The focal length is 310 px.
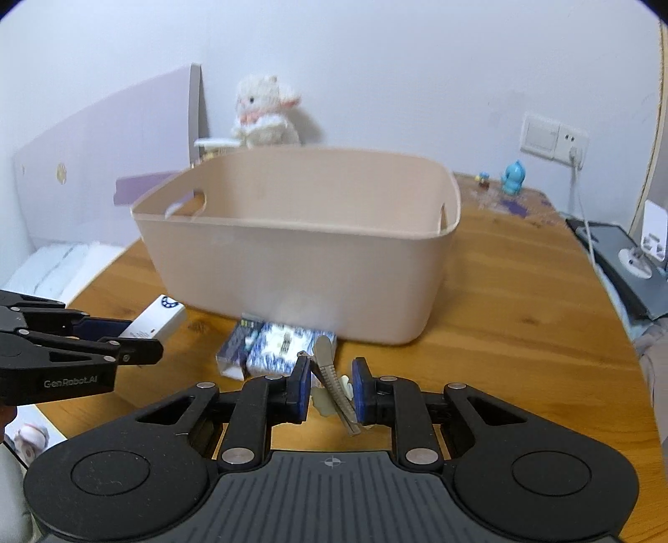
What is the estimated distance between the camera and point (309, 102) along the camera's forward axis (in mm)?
630

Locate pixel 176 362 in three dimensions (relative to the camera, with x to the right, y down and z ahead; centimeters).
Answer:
(-14.7, 6.5, 26.1)

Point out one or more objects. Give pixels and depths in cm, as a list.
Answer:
- wooden counter (522, 313): 29.7 cm
- white wall (397, 63): 52.3 cm
- switch plate (553, 136): 50.6 cm

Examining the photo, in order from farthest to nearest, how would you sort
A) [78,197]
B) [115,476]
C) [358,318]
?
1. [78,197]
2. [358,318]
3. [115,476]

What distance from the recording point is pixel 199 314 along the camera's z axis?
0.309m

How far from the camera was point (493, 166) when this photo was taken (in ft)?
1.998

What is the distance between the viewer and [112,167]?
760 mm

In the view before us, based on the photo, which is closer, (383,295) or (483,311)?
(383,295)

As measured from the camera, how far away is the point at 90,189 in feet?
2.725

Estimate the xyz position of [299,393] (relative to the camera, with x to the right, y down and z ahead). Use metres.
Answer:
(-0.011, 0.032, 0.095)

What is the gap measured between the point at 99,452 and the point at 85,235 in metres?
1.348

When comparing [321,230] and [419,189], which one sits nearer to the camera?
[321,230]

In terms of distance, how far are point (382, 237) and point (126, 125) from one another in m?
0.941

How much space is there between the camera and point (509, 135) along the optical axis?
549 mm

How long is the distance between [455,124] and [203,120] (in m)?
0.643

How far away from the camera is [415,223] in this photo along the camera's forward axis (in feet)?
1.214

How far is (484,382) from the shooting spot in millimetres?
237

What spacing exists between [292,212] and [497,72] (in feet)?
1.768
